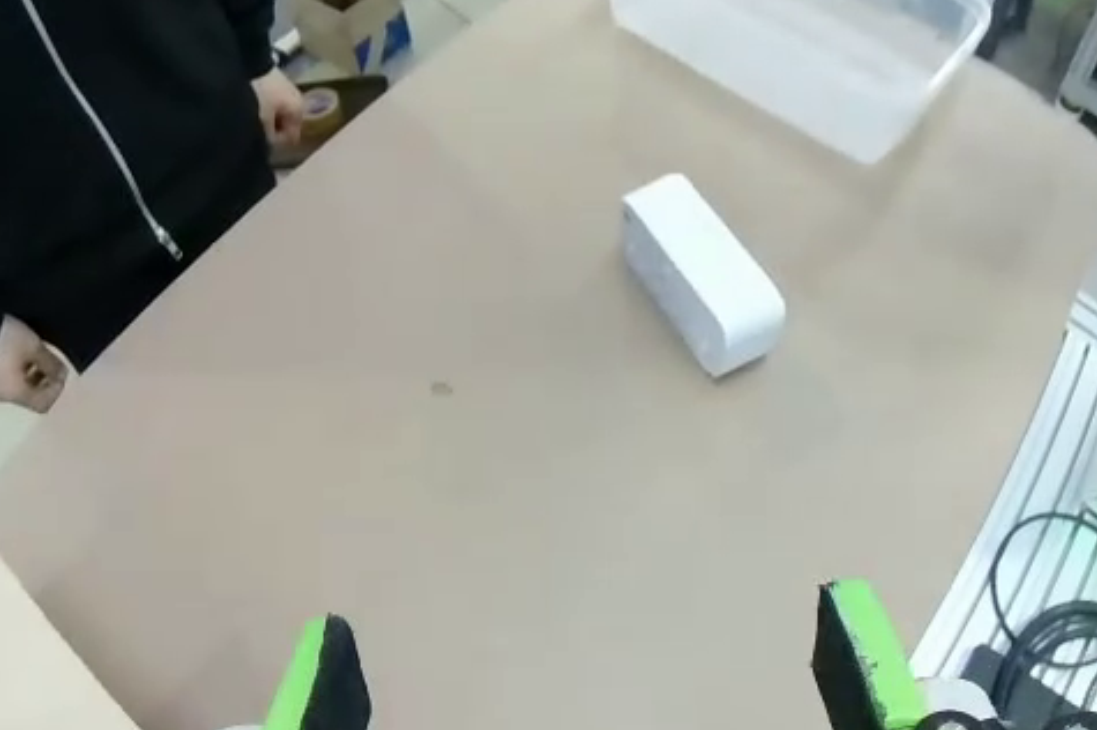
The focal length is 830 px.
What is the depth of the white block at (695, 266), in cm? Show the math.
True span ≈ 13.9 cm
Edge pixels: (639, 189), (760, 356)
Span in the image = √((760 − 639)² + (356 − 189)²) = 206 px
Distance from the camera = focal length × true span / span in the image = 830 × 13.9 / 206 = 56.0 cm
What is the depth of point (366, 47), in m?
1.975
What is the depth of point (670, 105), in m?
0.694
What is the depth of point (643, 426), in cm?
55.6
